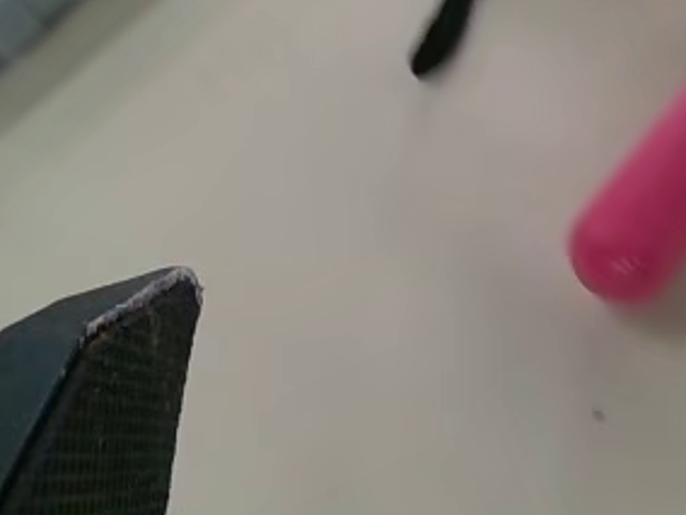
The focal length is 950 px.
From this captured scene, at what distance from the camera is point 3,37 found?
0.25 meters

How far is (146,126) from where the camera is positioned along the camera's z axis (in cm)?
23.6

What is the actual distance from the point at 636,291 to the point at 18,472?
0.13 meters

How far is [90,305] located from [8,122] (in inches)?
7.12

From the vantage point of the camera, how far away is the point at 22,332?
77mm

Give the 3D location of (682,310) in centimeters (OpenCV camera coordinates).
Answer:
(6.6, 1.0, 17.7)

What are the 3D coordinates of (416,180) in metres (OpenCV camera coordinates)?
(0.017, -0.017, 0.210)

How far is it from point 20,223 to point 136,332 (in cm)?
16.0

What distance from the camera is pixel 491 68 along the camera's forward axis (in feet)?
0.71

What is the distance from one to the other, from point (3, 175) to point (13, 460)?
0.19 metres

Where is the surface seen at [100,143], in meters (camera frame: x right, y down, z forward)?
(-0.059, -0.028, 0.238)

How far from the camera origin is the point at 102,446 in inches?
2.98

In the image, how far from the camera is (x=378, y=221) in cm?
20.7

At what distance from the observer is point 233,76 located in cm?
23.7

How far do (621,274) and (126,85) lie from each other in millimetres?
137

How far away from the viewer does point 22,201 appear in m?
0.23

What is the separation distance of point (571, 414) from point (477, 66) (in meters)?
0.09

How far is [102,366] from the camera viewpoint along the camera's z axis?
0.08m
